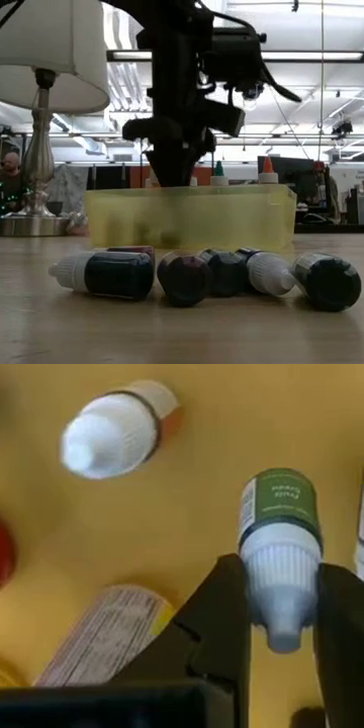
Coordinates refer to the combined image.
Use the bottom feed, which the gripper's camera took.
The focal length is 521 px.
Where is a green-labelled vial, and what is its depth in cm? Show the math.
Pixel: (281, 526)
Edges: (243, 561), (321, 561)
Size in pixels = 321 − 243 = 78 px
Real size ≈ 1.5 cm
Depth = focal length × real size / size in pixels = 521 × 1.5 / 78 = 10.0 cm
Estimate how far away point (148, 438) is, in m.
0.121
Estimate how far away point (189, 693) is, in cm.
3.6
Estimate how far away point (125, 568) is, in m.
0.170
